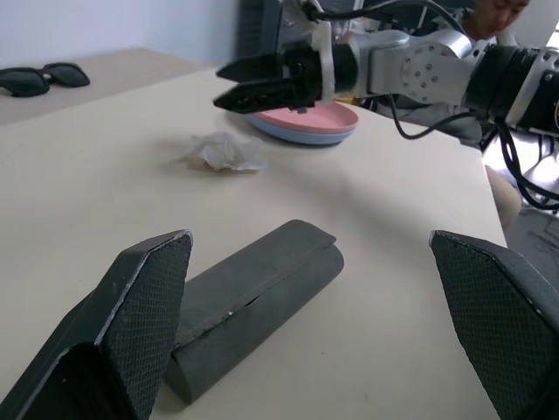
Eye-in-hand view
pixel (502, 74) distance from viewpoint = 11 in
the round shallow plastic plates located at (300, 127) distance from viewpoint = 20 in
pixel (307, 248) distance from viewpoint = 10 in
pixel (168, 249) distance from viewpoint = 3 in
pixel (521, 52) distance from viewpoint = 11 in
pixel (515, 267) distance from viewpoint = 3 in
